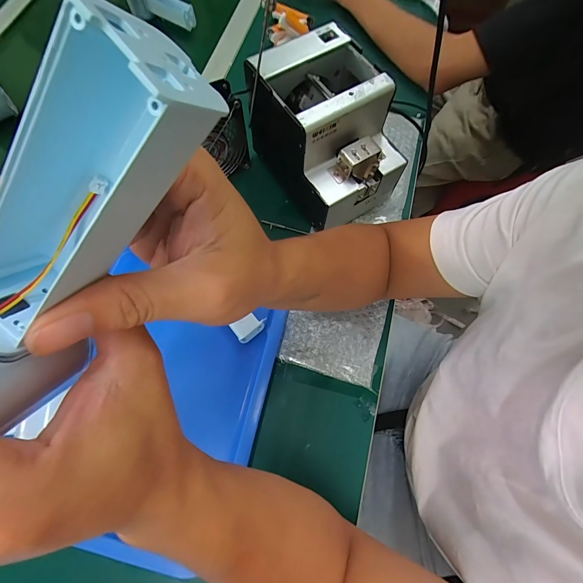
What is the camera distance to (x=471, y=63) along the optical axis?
495 mm

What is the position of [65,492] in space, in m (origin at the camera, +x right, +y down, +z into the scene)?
(-0.068, 0.061, 0.099)

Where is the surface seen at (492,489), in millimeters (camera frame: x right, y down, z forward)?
(153, 151, 248)

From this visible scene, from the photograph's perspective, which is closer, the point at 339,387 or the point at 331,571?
the point at 331,571

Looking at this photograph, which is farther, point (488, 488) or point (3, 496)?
point (488, 488)

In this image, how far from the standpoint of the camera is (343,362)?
1.296 ft

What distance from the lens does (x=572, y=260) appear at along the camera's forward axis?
21.1 centimetres

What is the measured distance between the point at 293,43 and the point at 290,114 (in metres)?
0.118

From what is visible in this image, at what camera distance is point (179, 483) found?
149mm

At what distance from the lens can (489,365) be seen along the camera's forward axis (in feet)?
0.900

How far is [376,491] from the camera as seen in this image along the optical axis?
472 millimetres

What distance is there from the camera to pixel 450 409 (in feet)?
1.145

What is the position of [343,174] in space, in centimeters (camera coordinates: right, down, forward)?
(6.2, -14.0, 38.7)

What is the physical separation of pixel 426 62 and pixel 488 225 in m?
0.394

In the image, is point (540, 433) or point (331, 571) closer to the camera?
point (540, 433)

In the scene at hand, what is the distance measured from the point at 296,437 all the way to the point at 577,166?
1.146ft

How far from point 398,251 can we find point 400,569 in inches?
10.43

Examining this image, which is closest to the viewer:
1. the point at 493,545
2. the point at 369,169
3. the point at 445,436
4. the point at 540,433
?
the point at 540,433

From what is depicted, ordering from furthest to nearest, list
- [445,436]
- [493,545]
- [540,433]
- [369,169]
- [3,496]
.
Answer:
[369,169] → [445,436] → [493,545] → [540,433] → [3,496]

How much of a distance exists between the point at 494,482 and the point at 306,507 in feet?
0.482

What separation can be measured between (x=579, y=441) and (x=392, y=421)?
0.330 metres

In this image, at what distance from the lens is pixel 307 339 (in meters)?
0.401

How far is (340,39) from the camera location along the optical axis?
1.236 feet
